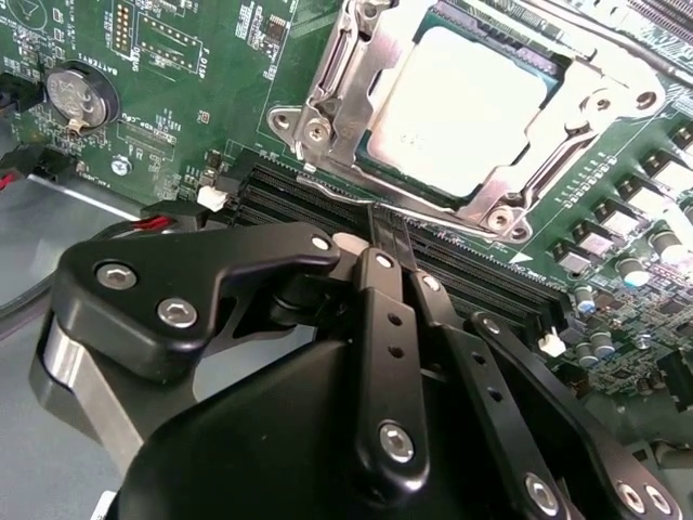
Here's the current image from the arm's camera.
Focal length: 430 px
the pale silvery square cpu at 467,107 breadth - 44 mm
sensor-to-glossy silvery metal cpu cover at 563,130 distance - 125 mm
